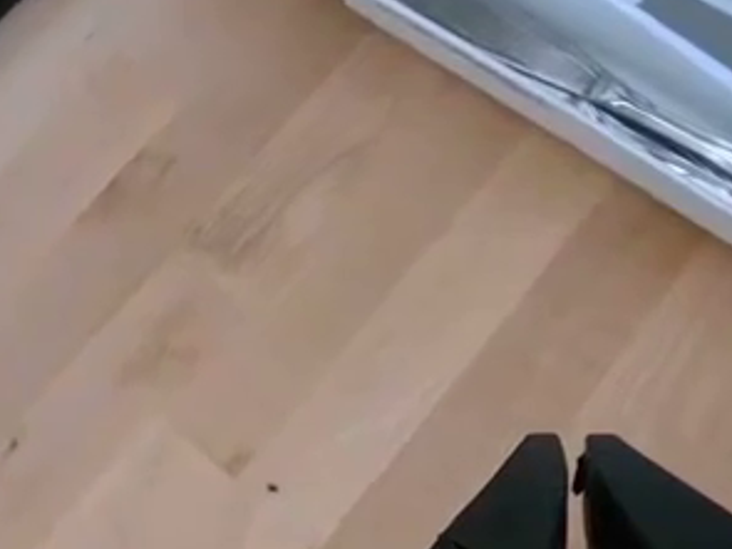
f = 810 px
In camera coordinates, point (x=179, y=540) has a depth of 33.4 centimetres.
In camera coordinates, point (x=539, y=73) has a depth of 36.5 centimetres.
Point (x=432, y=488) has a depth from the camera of 31.7 centimetres.
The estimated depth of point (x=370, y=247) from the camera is 36.0 centimetres.
